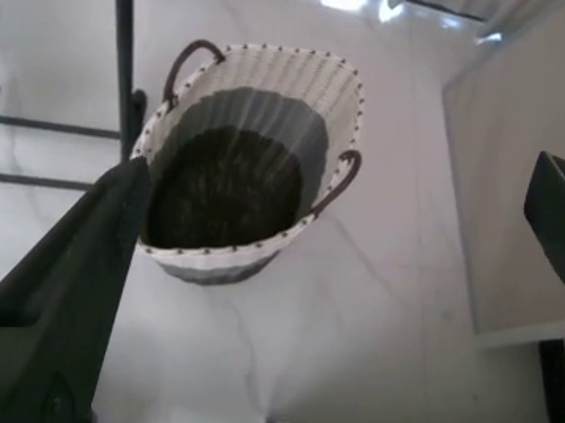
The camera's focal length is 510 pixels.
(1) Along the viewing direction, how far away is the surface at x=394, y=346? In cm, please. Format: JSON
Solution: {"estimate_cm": 128}
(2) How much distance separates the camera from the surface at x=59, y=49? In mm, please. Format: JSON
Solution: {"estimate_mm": 1283}
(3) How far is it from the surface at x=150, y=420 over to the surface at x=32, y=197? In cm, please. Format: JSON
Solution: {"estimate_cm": 55}
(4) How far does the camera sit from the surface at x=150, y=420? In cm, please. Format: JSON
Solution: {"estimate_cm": 110}
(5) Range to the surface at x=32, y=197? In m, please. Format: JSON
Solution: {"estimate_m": 1.16}
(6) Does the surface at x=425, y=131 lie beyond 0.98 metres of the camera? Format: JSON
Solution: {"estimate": true}
